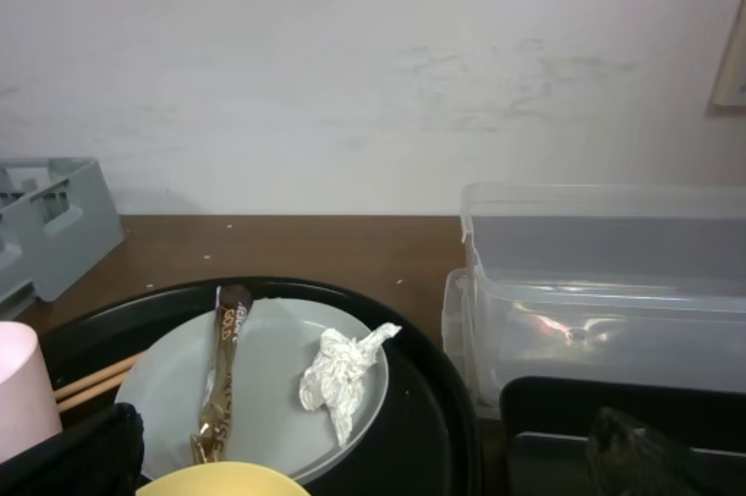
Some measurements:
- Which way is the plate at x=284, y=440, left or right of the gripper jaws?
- Left
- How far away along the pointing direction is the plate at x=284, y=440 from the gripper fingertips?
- 15.8 cm
